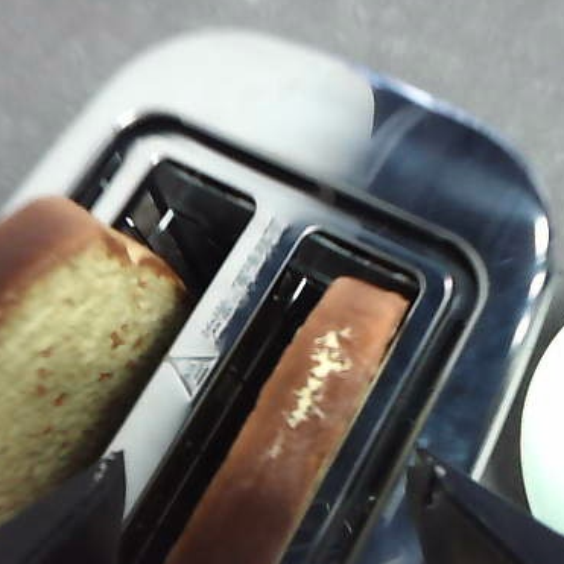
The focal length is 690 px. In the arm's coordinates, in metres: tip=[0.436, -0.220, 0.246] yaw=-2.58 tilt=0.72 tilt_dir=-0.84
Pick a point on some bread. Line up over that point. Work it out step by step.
Bread: at (248, 514)
Spot straight below the gripper: (293, 514)
Offset right in the picture ≈ -0.009 m
Offset up in the picture ≈ 0.000 m
Picture right, in the arm's axes = (cos(yaw), sin(yaw)) = (cos(-2.58), sin(-2.58)) = (-0.846, -0.533)
Picture up, in the arm's axes = (-sin(yaw), cos(yaw)) = (0.533, -0.846)
Move = offset right · picture right + offset up · picture up = -0.009 · (-0.846, -0.533) + 0.000 · (0.533, -0.846) = (0.008, 0.005) m
New position = tip + move = (0.436, -0.220) + (0.008, 0.005) = (0.444, -0.215) m
Distance to move = √(0.008² + 0.005²) = 0.009 m
Already lined up (within 0.02 m)? 0.009 < 0.02, so yes
